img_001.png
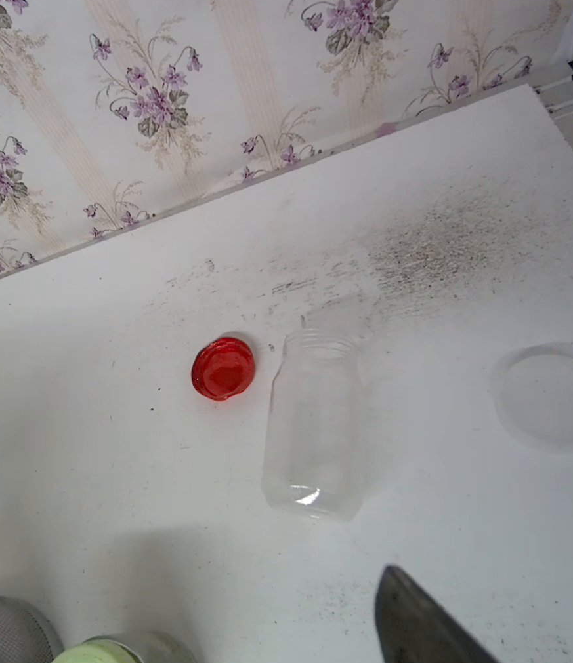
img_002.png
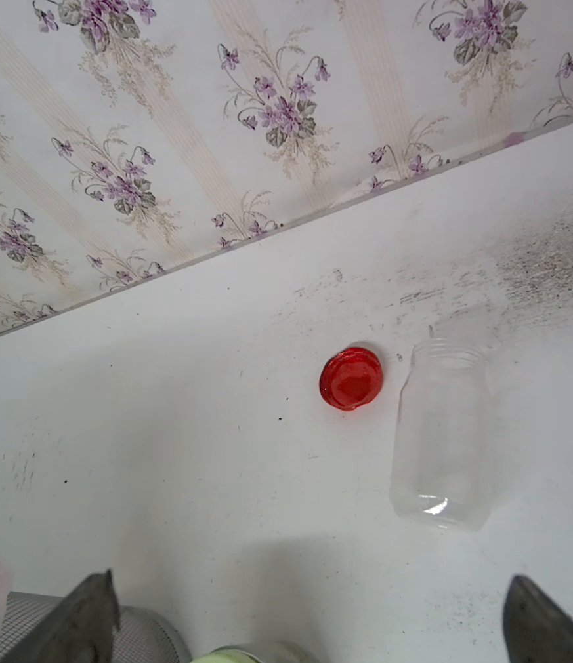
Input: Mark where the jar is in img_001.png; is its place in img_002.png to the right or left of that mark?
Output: Right.
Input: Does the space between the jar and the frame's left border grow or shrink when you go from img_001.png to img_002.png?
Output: Grow.
